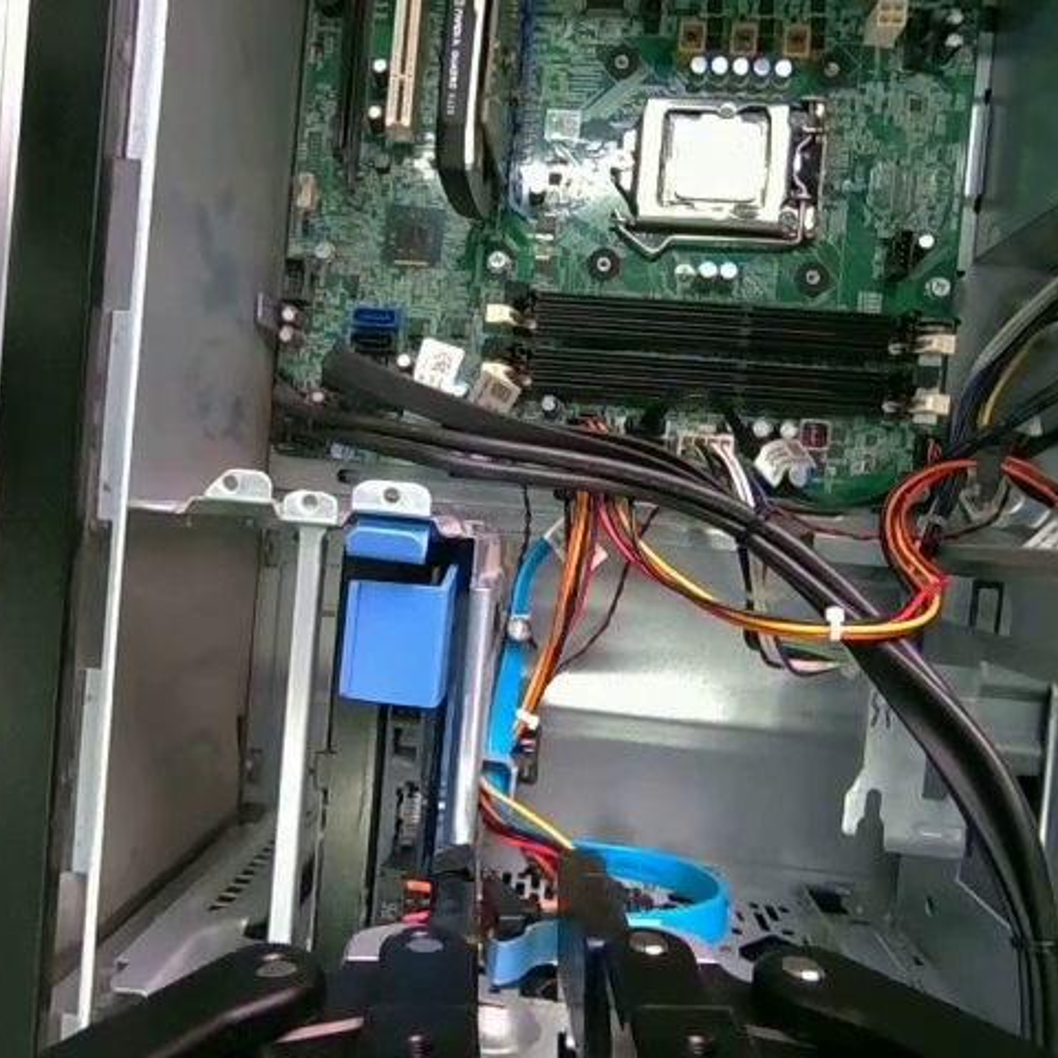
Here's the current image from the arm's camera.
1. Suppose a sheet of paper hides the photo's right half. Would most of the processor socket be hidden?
Yes.
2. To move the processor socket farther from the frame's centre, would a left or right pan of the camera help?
Left.
